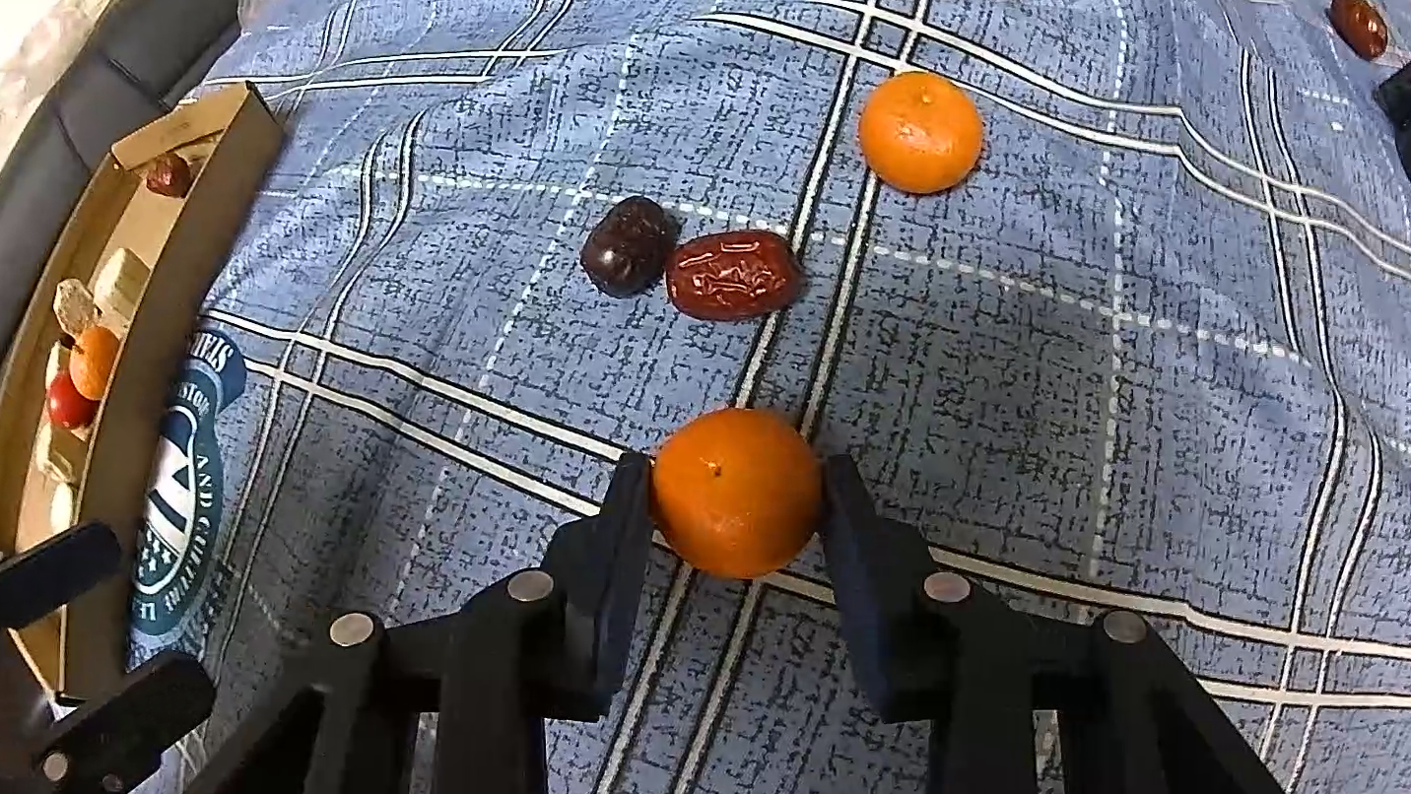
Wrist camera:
If x-coordinates increased from the right edge toward the left edge, would the tangerine near (919, 132) have a lower x-coordinate than the dark date near (629, 245)? -> yes
Trimming a strip off just one side edge, which side, left or right, would you crop to cut out the dark date near (629, 245) but keep the tangerine near (919, 132)? -> left
